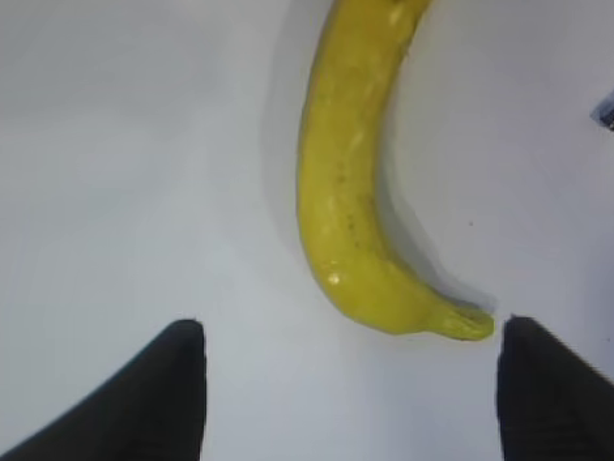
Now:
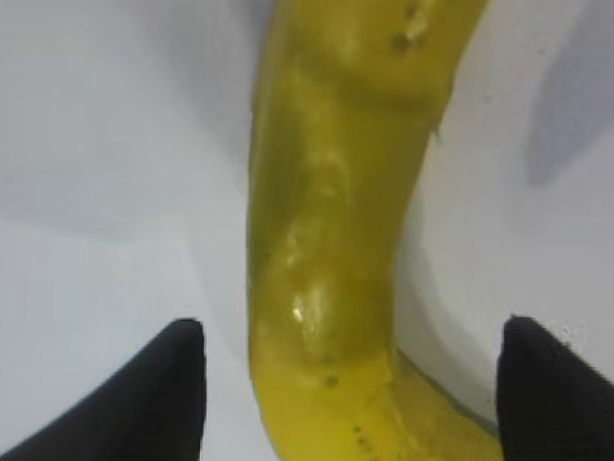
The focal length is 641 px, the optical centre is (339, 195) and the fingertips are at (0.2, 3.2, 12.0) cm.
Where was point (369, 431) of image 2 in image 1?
[356, 220]
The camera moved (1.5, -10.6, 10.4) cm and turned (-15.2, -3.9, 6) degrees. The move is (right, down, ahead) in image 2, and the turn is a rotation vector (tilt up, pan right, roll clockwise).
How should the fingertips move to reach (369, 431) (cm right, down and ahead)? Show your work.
Same point in image 1: (356, 220)
Lens distortion: small
Corrected for the turn = (356, 220) rotated by (15.2, 3.9, -6) degrees = (394, 43)
Disparity in y = 43 − 431 = -388 px
Pixels from centre = 43 − 195 = -152 px
Depth = (focal length × move down − pixels from centre × move ahead) ÷ disparity = (641 × (-10.6) − (-152) × 10.4) ÷ (-388) = (-6794.6 − (-1580.8)) ÷ (-388) = -5213.8 ÷ (-388) = 13.4 cm
Right of the camera = (x − centre x) × depth ÷ focal length = (369 − 339) × 13.4 ÷ 641 = 0.6 cm
Down from the camera = (y − centre y) × depth ÷ focal length = (431 − 195) × 13.4 ÷ 641 = 4.9 cm
From the fingertips = (right, down, depth) − fingertips = (0.6, 4.9, 13.4) − (0.2, 3.2, 12.0) = (0.4, 1.7, 1.4) cm
Between the fingers? no
